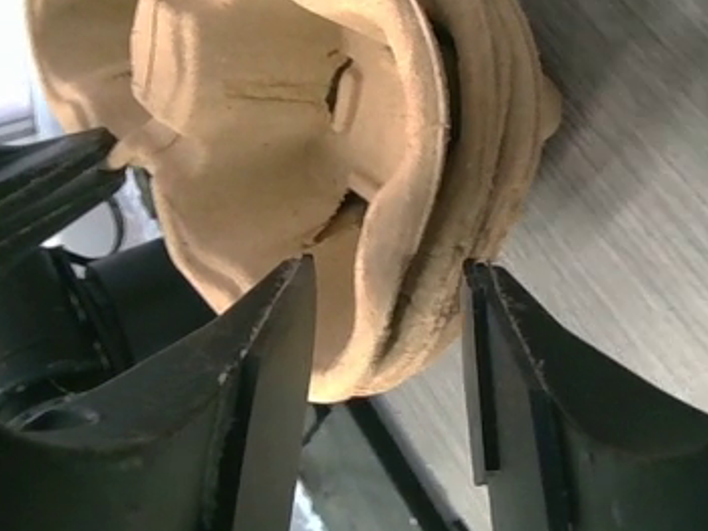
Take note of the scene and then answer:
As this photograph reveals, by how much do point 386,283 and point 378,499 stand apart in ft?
0.809

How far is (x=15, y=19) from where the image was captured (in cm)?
62.2

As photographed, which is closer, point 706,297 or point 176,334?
point 706,297

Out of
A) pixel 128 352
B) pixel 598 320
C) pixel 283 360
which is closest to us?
pixel 283 360

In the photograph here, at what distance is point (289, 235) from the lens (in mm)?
217

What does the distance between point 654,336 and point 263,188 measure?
112mm

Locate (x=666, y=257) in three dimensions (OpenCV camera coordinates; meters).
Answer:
(0.074, -0.002, 0.184)

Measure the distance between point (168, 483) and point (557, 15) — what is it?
0.156 meters

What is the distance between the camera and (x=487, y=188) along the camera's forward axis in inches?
6.27

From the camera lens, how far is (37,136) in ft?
2.293

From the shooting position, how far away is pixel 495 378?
0.107 meters

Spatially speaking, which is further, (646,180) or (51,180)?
(51,180)

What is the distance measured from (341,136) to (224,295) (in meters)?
0.055

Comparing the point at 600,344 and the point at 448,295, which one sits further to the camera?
the point at 600,344

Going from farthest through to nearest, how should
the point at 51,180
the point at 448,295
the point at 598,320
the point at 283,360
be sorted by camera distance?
the point at 51,180
the point at 598,320
the point at 448,295
the point at 283,360

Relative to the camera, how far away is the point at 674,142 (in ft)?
0.556

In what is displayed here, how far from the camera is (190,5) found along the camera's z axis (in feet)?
0.649

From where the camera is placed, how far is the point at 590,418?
0.244 feet

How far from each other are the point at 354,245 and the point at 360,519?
240 mm

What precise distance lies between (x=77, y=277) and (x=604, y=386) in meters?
0.334

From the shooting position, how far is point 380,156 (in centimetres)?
21.1

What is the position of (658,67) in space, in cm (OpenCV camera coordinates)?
(6.7, -4.3, 16.5)

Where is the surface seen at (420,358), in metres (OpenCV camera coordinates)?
(0.015, 0.020, 0.177)
